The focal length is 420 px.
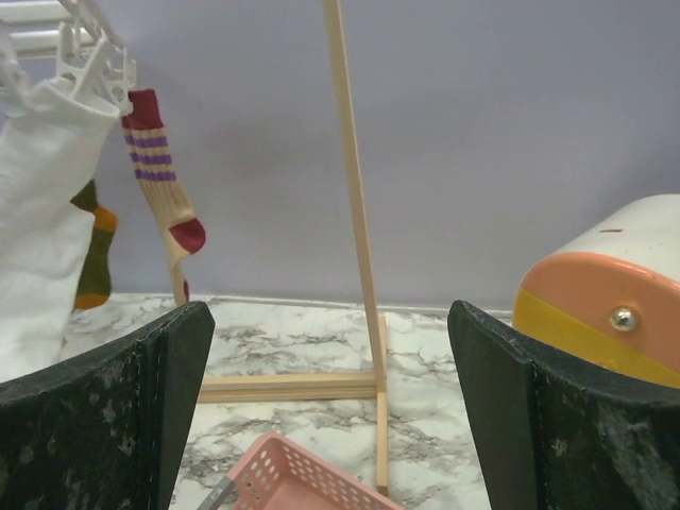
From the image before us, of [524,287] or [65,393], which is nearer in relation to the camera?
[65,393]

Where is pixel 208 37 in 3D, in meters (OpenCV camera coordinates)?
(-0.168, -0.275, 0.514)

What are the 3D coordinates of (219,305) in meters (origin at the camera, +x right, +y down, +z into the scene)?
(-0.235, 0.090, 0.789)

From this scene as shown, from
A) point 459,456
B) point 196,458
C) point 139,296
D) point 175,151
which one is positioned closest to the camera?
point 459,456

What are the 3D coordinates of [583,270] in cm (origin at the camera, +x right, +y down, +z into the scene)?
(22.5, 1.1, 38.7)

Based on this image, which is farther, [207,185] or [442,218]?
[207,185]

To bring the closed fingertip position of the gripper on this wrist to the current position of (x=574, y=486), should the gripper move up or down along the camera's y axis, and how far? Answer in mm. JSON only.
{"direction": "down", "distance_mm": 20}

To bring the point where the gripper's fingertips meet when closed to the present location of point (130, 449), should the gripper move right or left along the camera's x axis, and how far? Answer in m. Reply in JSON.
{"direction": "left", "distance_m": 0.042}

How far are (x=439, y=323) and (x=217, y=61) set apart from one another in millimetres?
500

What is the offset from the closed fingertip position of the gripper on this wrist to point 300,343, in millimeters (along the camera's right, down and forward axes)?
(-65, 120, 533)

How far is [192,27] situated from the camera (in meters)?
0.510

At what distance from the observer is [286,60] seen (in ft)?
1.682

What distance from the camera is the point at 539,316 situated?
0.452 meters

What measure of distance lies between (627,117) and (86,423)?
0.580 m

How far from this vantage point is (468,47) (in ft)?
1.525

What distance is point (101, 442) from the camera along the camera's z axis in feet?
0.268

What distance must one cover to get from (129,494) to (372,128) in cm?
51.1

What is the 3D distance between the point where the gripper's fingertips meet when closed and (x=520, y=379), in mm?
75

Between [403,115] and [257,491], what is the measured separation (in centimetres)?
47.6

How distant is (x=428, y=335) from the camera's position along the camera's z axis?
2.154 ft

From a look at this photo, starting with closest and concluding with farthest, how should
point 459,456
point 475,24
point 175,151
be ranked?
point 475,24 < point 459,456 < point 175,151

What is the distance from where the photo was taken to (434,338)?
65.1 centimetres

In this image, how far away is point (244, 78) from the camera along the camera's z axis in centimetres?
53.7

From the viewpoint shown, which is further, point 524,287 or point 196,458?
point 196,458

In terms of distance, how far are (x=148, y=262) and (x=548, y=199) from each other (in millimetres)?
709

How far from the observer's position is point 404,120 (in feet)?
1.733

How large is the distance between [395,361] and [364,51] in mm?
424
